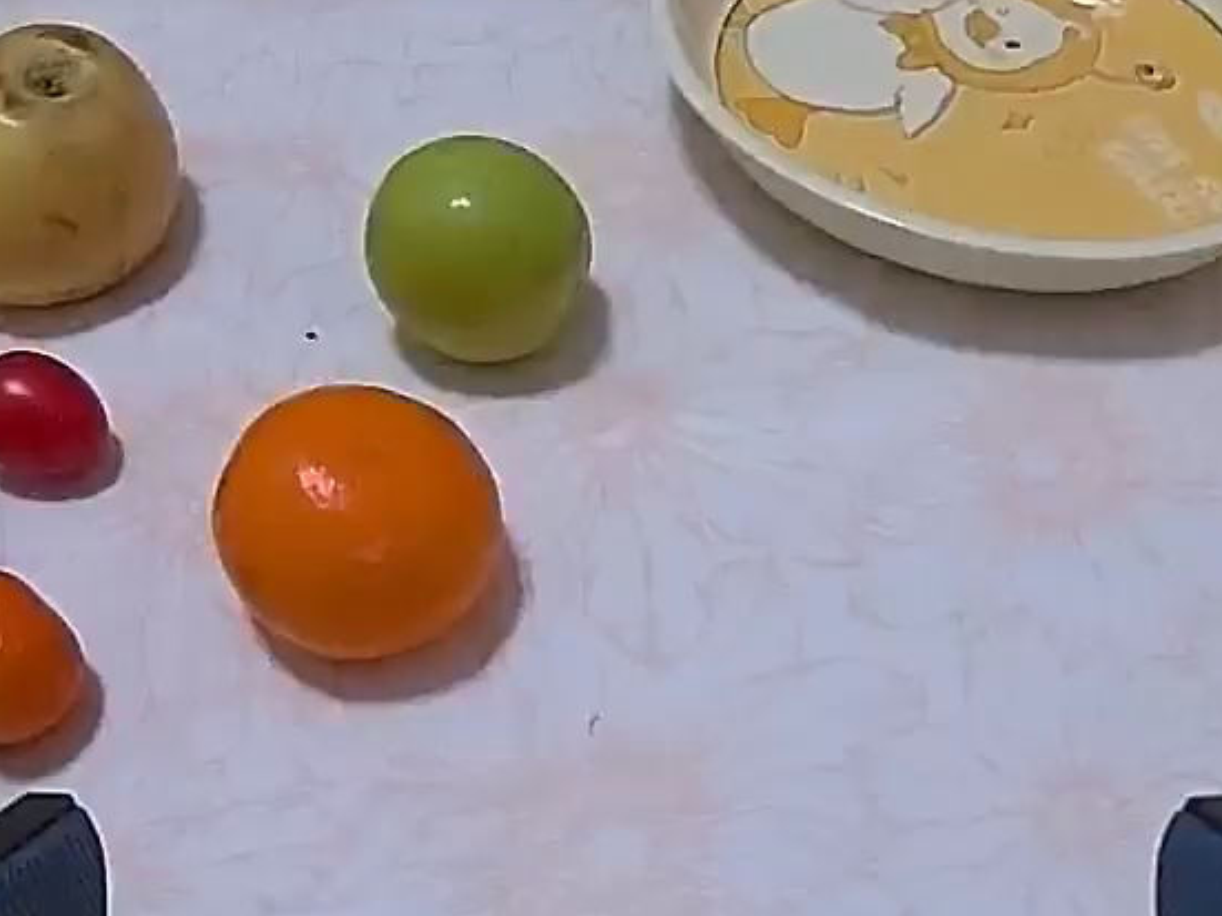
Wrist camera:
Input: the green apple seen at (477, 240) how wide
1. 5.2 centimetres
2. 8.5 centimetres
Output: 1
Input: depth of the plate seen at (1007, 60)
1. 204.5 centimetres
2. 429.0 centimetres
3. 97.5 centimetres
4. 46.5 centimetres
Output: 4
